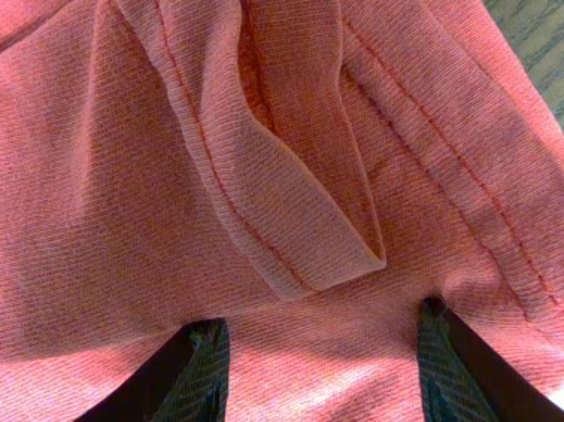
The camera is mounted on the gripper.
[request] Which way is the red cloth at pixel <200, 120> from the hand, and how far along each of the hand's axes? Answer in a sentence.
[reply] Along the gripper's own axes, the red cloth at pixel <200, 120> is offset from the fingertips by 2.1 centimeters left, 4.3 centimeters up and 0.8 centimeters forward.
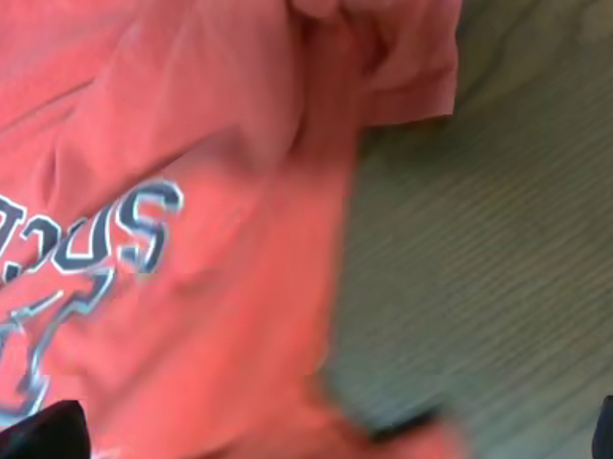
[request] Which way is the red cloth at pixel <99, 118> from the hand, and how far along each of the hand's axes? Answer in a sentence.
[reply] Along the gripper's own axes, the red cloth at pixel <99, 118> is offset from the fingertips by 13.0 centimeters left, 2.2 centimeters up and 20.9 centimeters forward.
